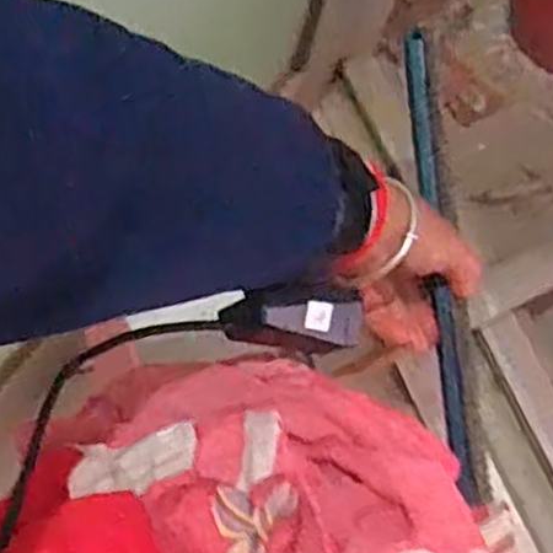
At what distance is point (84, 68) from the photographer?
268mm

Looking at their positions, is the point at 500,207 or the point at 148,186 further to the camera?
the point at 500,207

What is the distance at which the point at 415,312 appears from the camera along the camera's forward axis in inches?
22.11

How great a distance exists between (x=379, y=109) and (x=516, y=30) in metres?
0.252

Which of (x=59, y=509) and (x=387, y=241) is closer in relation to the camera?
(x=59, y=509)

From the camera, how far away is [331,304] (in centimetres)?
42.9

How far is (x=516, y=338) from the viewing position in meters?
0.795

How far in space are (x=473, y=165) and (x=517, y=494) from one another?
16.79 inches

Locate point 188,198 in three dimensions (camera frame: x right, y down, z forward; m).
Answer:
(-0.034, -0.029, 0.340)

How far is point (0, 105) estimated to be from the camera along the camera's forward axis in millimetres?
239

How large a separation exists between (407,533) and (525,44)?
828 mm

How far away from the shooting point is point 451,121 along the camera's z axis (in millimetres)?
1041

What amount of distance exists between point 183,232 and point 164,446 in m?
0.098

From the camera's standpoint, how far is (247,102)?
354 millimetres

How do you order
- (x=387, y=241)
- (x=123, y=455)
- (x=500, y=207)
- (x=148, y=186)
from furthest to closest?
1. (x=500, y=207)
2. (x=387, y=241)
3. (x=123, y=455)
4. (x=148, y=186)

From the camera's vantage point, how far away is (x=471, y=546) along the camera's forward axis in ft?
1.195

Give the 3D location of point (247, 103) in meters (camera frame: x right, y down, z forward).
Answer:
(-0.012, -0.067, 0.354)

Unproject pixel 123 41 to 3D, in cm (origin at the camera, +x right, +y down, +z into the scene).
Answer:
(-4.9, -7.4, 28.5)

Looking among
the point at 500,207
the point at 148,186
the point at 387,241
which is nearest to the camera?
the point at 148,186

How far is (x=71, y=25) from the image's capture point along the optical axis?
0.858ft

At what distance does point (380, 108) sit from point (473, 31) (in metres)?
0.258

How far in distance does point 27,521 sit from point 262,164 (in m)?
0.192
